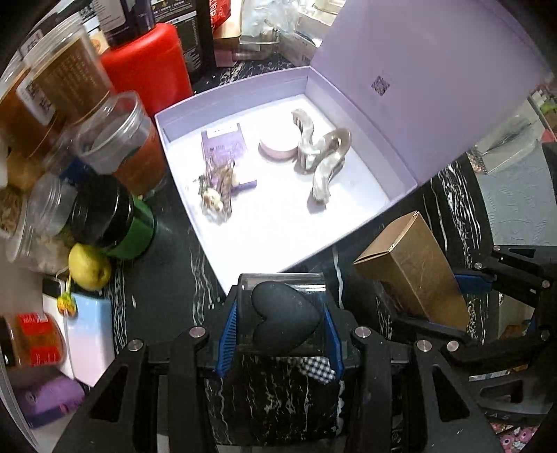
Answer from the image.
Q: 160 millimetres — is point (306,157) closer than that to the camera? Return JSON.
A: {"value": false}
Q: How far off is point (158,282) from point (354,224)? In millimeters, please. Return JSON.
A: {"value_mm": 229}
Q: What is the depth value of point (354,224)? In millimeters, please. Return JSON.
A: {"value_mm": 233}
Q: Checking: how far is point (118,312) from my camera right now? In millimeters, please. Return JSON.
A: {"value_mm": 189}
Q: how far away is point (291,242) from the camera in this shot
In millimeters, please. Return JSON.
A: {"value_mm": 224}
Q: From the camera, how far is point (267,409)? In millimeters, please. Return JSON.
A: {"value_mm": 177}
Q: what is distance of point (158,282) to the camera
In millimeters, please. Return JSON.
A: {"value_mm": 204}
